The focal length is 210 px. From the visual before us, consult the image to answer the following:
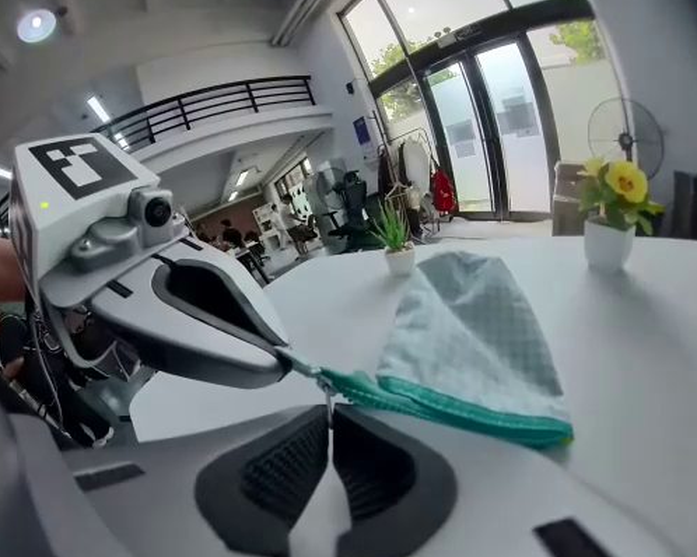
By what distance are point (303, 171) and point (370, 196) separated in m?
2.11

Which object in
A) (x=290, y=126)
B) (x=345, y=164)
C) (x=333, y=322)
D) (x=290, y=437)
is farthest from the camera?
(x=345, y=164)

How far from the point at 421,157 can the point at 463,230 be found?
1.21 meters

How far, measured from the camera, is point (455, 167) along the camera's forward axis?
2.94 meters

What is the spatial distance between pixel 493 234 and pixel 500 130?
1.41 meters

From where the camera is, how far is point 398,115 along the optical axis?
3.12 m

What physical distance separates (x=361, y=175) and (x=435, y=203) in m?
1.63

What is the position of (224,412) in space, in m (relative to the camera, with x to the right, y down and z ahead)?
(-0.135, 0.146, 0.181)

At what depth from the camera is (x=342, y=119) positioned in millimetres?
3557

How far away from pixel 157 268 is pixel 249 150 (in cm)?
472.3

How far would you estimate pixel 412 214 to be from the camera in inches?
124.94

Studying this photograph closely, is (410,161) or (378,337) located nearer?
(378,337)

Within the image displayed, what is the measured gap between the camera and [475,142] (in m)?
2.51

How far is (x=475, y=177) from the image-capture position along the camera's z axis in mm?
2782

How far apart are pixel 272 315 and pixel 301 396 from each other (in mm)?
114

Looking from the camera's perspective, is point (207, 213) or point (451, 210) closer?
point (451, 210)

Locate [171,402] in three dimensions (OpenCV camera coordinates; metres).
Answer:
(-0.248, 0.171, 0.208)

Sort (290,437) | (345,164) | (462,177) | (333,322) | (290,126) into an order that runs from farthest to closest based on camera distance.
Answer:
(345,164)
(290,126)
(462,177)
(333,322)
(290,437)

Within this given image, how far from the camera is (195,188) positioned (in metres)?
3.73

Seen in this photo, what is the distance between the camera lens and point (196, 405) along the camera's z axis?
19.8 centimetres

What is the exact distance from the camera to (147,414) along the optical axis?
0.19m

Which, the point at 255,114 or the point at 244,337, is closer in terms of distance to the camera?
the point at 244,337

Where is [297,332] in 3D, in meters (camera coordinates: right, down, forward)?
(-0.075, 0.079, 0.298)
